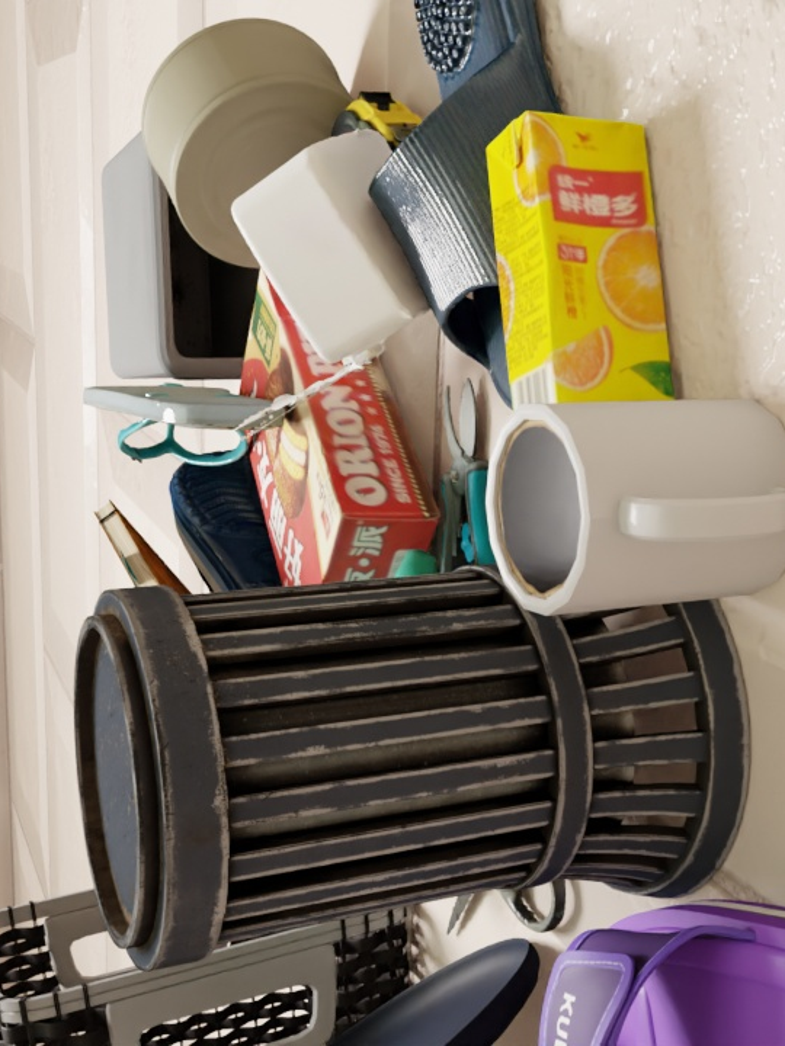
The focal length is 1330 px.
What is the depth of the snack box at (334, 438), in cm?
80.7
